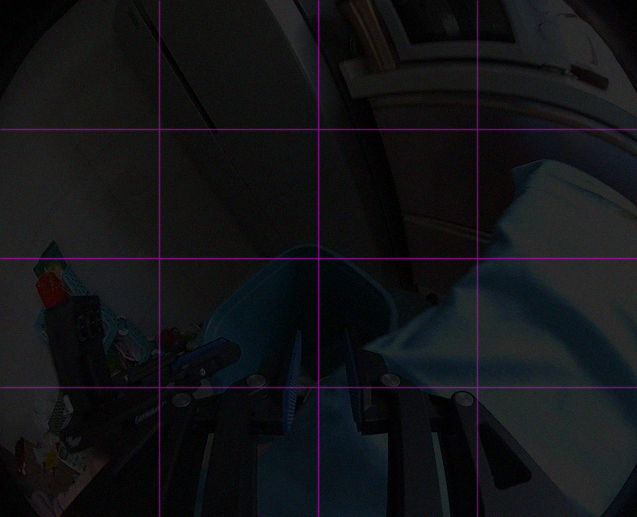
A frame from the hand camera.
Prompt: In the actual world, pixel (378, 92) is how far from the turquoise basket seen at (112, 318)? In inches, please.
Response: 51.8 inches

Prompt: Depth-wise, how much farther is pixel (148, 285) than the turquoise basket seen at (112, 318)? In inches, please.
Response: 8.7 inches

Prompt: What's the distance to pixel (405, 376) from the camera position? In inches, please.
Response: 4.4 inches

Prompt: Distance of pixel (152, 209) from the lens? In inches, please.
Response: 37.6 inches

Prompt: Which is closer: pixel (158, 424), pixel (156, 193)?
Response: pixel (158, 424)

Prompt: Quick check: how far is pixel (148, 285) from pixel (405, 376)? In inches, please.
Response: 52.3 inches

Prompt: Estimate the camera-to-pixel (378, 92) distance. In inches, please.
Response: 14.9 inches

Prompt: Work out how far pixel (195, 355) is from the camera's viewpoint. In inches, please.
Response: 6.7 inches

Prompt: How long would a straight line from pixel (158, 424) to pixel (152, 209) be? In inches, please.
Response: 48.7 inches

